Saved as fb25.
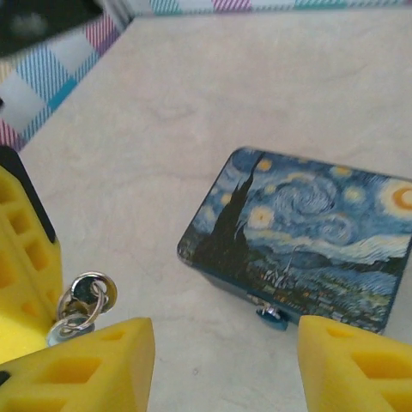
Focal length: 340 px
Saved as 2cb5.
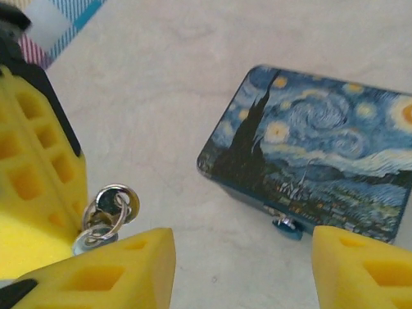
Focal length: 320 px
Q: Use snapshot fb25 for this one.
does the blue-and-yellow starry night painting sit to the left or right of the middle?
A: right
